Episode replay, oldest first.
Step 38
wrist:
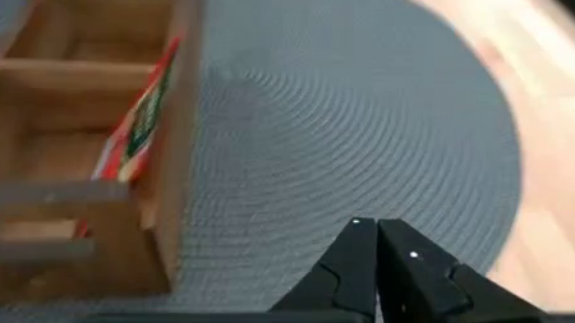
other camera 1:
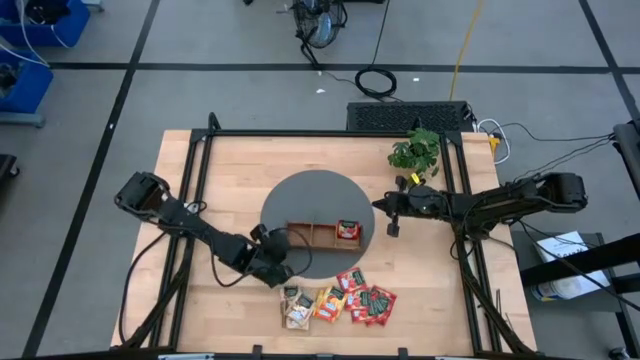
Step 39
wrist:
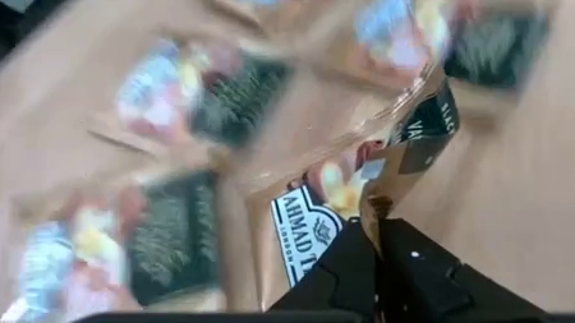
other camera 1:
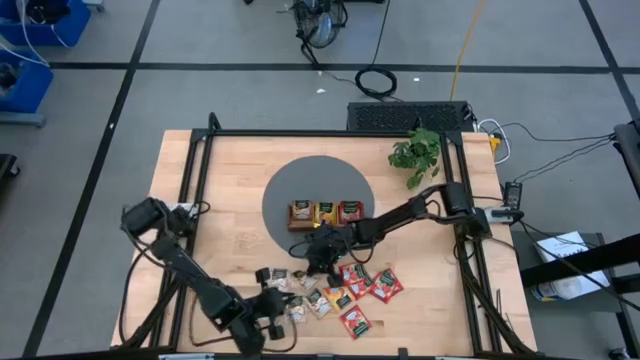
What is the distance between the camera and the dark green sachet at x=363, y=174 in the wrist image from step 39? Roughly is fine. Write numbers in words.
twelve centimetres
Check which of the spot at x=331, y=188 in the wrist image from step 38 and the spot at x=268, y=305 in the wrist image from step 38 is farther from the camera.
the spot at x=331, y=188 in the wrist image from step 38
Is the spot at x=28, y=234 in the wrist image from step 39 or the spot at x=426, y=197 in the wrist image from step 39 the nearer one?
the spot at x=426, y=197 in the wrist image from step 39
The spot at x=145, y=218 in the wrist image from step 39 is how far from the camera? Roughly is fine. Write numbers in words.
fifteen centimetres
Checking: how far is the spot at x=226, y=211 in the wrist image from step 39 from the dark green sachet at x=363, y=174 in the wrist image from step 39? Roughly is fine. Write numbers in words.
five centimetres
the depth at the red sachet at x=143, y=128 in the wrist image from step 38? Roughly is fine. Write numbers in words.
sixteen centimetres
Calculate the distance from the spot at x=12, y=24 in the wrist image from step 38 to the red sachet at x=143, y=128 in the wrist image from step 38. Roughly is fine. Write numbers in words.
ten centimetres
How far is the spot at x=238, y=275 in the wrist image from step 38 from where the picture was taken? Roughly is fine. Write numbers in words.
eighteen centimetres
